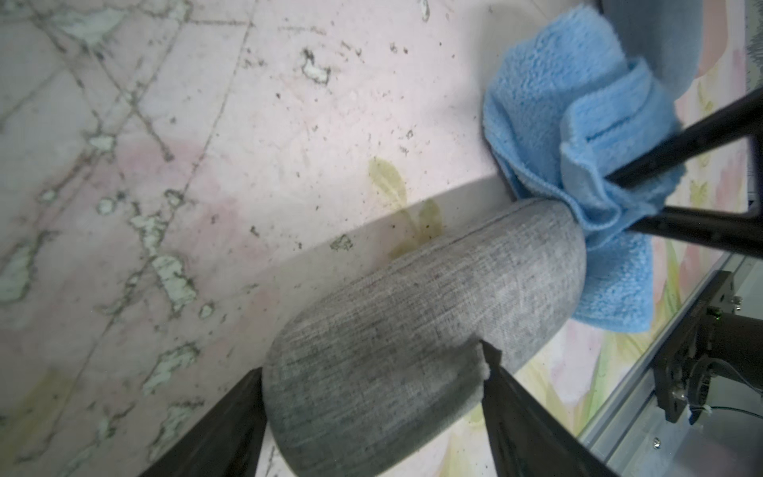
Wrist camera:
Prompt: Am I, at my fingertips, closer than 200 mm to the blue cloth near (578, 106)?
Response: Yes.

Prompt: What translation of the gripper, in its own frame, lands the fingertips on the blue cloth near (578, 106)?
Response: Right 82 mm; up 82 mm; forward 57 mm.

